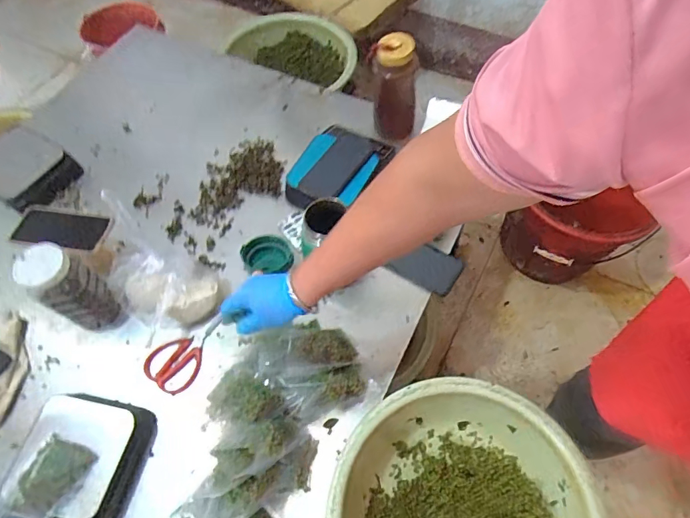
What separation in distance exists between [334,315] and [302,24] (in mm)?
933

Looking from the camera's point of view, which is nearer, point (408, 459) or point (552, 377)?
point (408, 459)

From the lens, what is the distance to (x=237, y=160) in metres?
0.93

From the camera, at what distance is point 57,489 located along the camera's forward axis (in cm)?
59.9

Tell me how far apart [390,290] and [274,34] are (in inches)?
34.39

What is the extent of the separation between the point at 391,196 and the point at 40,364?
0.69 meters

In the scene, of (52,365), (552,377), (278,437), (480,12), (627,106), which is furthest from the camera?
(480,12)

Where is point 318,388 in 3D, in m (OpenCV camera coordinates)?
(-0.040, 0.195, 0.666)

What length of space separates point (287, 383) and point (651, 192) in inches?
21.45

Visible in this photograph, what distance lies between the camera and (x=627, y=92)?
19.9 cm

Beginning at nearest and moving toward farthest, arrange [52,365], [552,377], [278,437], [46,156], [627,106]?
[627,106]
[278,437]
[52,365]
[46,156]
[552,377]

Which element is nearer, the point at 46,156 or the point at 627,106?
the point at 627,106

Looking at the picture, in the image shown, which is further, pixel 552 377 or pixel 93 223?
pixel 552 377

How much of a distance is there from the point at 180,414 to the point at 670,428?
69.0cm

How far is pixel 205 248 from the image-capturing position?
842 mm

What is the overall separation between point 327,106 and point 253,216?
335 millimetres

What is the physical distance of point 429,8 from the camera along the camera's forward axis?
5.141 feet

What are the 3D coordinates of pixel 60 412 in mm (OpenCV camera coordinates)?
(-411, 222, 653)

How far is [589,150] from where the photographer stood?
231 millimetres

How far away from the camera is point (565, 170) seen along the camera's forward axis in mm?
257

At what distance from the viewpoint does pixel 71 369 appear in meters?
0.74

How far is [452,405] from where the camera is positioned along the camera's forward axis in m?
0.75

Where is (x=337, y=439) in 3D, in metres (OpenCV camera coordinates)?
(-0.012, 0.273, 0.668)
